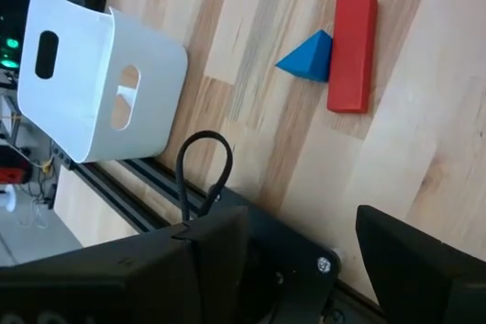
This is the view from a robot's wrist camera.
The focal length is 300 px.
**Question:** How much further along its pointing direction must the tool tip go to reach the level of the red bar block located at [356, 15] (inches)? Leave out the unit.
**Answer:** 4.8

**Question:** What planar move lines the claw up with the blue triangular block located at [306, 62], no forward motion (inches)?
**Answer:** right: 0.4, up: 2.1

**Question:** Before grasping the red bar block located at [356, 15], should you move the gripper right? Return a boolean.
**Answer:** true

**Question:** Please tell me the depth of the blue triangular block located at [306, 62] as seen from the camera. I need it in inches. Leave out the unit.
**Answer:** 7.8

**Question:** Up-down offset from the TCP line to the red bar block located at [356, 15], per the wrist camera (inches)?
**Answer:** up: 3.3

